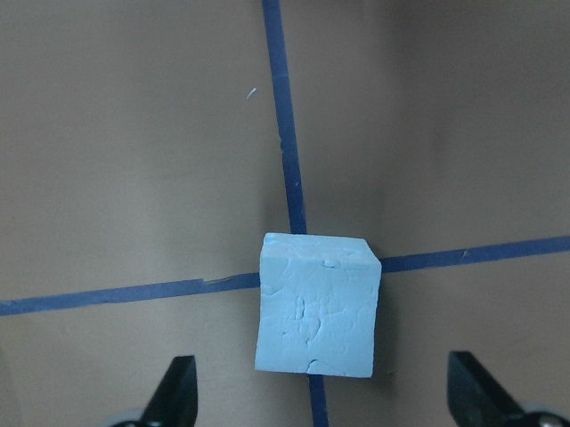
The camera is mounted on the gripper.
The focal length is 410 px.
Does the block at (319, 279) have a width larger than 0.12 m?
no
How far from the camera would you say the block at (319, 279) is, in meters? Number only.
0.198
